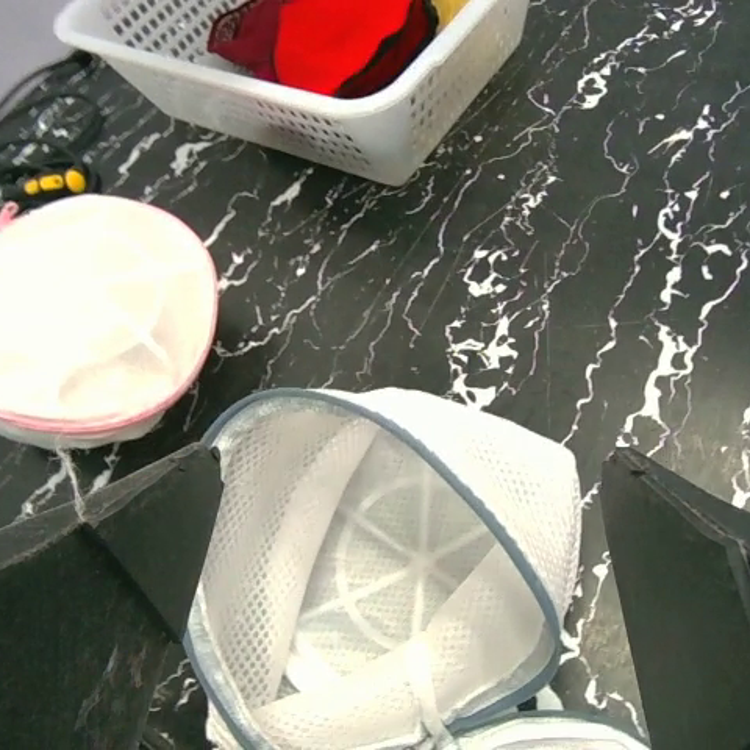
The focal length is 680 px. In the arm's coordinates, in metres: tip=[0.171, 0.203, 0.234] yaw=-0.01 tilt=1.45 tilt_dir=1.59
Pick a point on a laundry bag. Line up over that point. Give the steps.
Laundry bag: at (392, 569)
Going straight down, the gripper lands at: (511, 630)
Offset right in the image ≈ -0.067 m
Offset up in the image ≈ 0.046 m
Image right, in the arm's axes = (cos(yaw), sin(yaw)) = (cos(-0.01), sin(-0.01)) = (1.000, -0.010)
Image up, in the arm's axes = (-sin(yaw), cos(yaw)) = (0.010, 1.000)
Move = offset right × image right + offset up × image up = -0.067 × (1.000, -0.010) + 0.046 × (0.010, 1.000) = (-0.067, 0.047) m
Goal = tip + move = (0.171, 0.203) + (-0.067, 0.047) = (0.104, 0.250) m
Distance to move = √((-0.067)² + 0.047²) = 0.082 m
Already lined up (within 0.02 m)? 0.082 ≥ 0.02, so no
